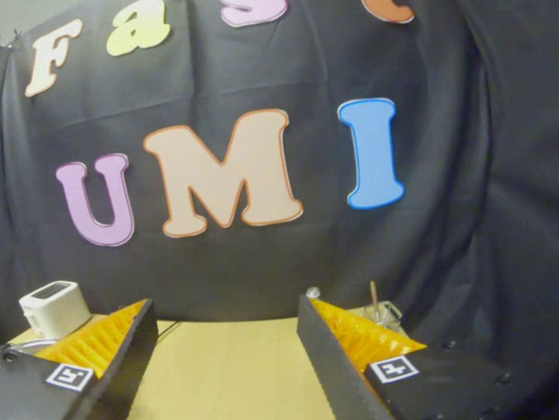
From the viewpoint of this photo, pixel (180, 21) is 0.60m away.
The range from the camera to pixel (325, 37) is 0.63m.
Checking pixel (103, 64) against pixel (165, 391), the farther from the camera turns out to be pixel (103, 64).
